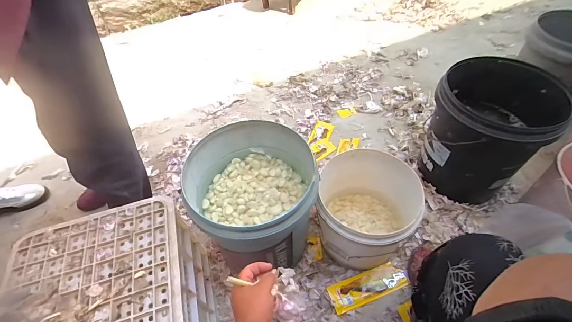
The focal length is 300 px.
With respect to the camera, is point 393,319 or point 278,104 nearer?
point 393,319

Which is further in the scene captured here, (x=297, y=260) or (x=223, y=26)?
(x=223, y=26)

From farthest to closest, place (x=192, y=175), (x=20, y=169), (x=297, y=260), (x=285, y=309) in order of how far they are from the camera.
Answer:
(x=20, y=169) > (x=297, y=260) > (x=192, y=175) > (x=285, y=309)

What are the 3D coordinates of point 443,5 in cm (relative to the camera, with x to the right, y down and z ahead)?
(109.9, -108.8, 207.7)

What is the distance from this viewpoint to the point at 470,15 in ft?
6.418

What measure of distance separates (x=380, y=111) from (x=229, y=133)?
0.803 metres

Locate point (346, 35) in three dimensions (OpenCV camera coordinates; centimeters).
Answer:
(36.7, -76.6, 182.0)

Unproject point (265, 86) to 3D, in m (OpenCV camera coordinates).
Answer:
(-0.102, -0.366, 1.456)

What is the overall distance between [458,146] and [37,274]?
3.498 ft

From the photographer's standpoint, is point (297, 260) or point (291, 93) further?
point (291, 93)

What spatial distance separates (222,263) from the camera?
87.4 cm

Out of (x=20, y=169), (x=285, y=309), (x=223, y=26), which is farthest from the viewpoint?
(x=223, y=26)

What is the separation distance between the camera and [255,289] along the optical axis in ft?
1.378

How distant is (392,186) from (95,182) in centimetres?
74.5

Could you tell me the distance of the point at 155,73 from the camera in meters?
1.509

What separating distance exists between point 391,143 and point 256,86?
0.693 metres

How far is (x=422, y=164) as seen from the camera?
1.022m

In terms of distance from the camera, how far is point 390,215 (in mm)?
903

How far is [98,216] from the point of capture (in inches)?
26.47

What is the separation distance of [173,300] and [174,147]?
29.64 inches

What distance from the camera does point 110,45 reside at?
1.749 meters

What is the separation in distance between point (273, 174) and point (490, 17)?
2.288m

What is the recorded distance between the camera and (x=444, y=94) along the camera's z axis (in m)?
0.813
